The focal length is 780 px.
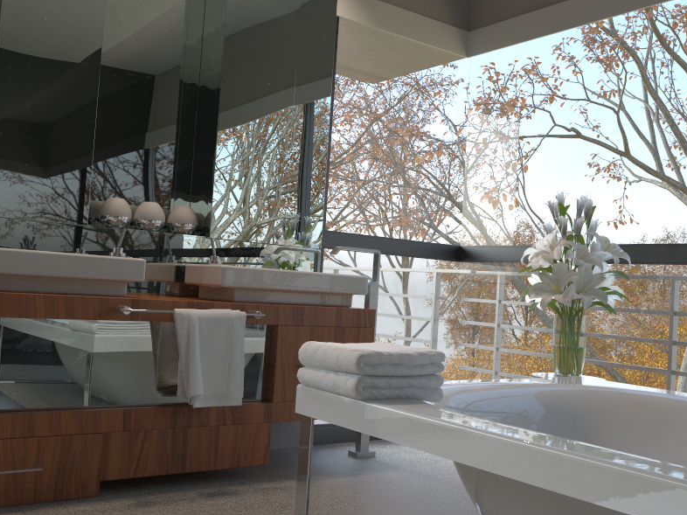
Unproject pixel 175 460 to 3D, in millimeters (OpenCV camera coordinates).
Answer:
(-634, 764, 2944)

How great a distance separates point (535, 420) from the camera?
101 inches

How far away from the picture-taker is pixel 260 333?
127 inches

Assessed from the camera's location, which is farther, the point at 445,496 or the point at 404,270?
the point at 404,270

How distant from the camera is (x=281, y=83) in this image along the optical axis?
373cm

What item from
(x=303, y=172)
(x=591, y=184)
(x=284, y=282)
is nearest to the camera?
(x=284, y=282)

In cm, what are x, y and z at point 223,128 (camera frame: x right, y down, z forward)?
(-55, -59, 355)

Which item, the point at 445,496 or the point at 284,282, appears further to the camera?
the point at 284,282

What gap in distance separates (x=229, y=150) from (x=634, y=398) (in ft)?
6.67

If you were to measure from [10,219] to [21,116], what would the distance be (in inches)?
15.8

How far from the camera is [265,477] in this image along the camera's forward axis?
319 cm

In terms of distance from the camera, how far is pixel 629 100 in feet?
19.1

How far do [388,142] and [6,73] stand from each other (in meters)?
20.5

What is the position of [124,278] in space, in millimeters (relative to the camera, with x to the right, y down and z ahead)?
(-810, 77, 2888)

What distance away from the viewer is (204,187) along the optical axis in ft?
11.8

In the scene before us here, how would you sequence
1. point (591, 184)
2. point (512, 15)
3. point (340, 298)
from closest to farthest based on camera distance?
1. point (340, 298)
2. point (512, 15)
3. point (591, 184)

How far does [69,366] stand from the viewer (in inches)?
109

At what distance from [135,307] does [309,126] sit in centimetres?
143

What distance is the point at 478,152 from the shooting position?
45.8 ft

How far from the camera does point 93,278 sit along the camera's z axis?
9.27 feet

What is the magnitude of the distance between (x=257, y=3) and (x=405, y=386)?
7.43 ft

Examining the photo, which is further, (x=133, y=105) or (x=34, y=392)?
(x=133, y=105)

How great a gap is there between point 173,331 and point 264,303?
43cm
